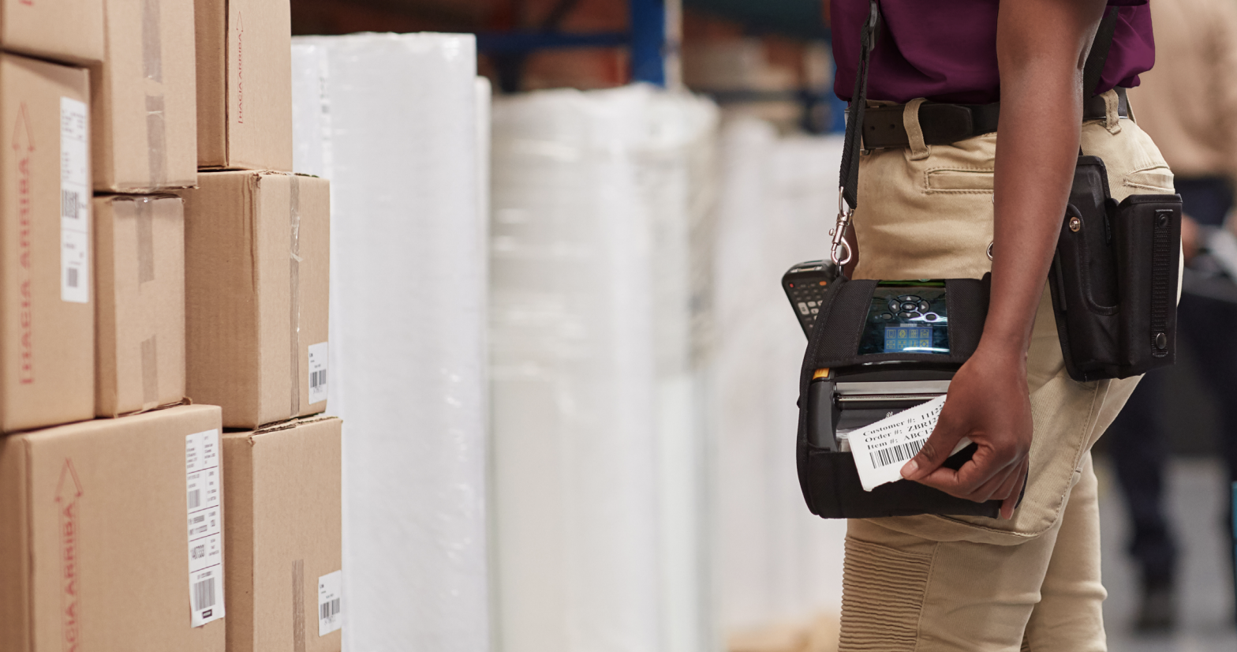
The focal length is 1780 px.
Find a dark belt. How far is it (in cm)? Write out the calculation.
Location: (955, 121)
Opposite edges: (864, 129), (1128, 104)
Span in pixels = sqrt((1128 - 864)**2 + (129 - 104)**2) = 265 px
Physical span ~ 24.2 cm
Depth = focal length * physical span / span in pixels = 1780 * 24.2 / 265 = 162.6 cm
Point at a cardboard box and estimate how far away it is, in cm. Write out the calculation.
Location: (257, 294)
Opposite edges: (257, 172), (257, 425)
Span in pixels = 425 - 172 = 253 px
Physical span ~ 26.2 cm
Depth = focal length * physical span / span in pixels = 1780 * 26.2 / 253 = 184.3 cm
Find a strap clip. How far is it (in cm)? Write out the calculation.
Location: (840, 233)
Opposite edges: (838, 266), (842, 189)
Span in pixels = sqrt((842 - 838)**2 + (266 - 189)**2) = 77 px
Physical span ~ 7.4 cm
Depth = focal length * physical span / span in pixels = 1780 * 7.4 / 77 = 171.1 cm
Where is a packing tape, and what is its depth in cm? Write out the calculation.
Location: (293, 288)
Opposite edges: (293, 174), (296, 414)
Span in pixels = sqrt((296 - 293)**2 + (414 - 174)**2) = 240 px
Physical span ~ 25.8 cm
Depth = focal length * physical span / span in pixels = 1780 * 25.8 / 240 = 191.3 cm
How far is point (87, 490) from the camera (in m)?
1.616
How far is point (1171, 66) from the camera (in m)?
3.636
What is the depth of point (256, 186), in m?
1.824
